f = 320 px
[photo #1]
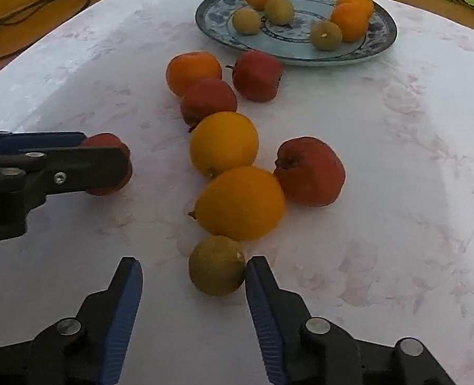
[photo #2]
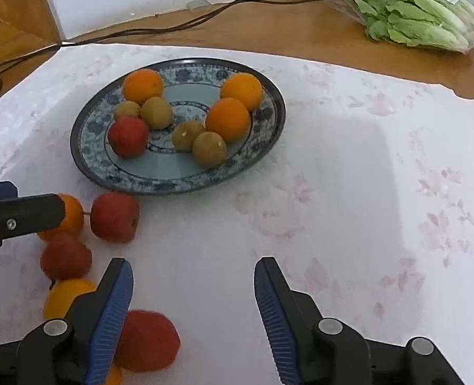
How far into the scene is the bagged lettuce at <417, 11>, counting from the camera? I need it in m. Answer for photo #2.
approx. 0.347 meters
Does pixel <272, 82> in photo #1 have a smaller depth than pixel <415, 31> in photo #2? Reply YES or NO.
YES
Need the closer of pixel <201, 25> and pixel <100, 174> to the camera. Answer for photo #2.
pixel <100, 174>
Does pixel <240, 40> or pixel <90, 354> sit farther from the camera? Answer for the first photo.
pixel <240, 40>
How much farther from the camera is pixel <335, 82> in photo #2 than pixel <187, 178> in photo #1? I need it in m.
0.133 meters
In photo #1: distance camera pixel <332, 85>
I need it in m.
approx. 0.212 meters
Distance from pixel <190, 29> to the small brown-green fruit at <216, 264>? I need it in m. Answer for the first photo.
approx. 0.233 meters
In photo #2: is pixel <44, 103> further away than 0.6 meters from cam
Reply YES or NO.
NO
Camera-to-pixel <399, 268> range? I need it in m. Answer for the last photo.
approx. 0.177 meters
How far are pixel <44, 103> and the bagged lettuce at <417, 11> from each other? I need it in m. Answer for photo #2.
approx. 0.497 meters
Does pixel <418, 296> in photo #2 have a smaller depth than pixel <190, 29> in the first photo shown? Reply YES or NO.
YES
